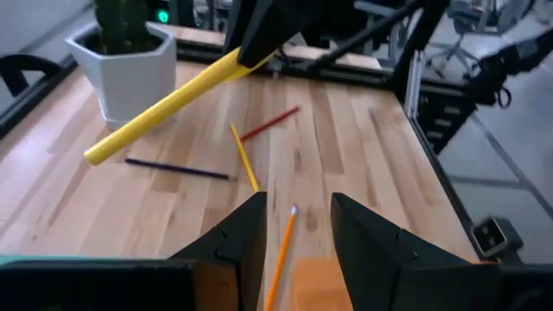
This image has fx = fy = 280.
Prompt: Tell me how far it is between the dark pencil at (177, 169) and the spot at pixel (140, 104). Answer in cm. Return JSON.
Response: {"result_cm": 12.0}

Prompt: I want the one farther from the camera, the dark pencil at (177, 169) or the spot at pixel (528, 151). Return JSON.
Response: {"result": "spot at pixel (528, 151)"}

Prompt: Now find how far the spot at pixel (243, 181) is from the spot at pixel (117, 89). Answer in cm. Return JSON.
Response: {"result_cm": 23.1}

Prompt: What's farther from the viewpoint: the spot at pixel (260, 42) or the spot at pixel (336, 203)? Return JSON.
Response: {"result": "spot at pixel (260, 42)"}

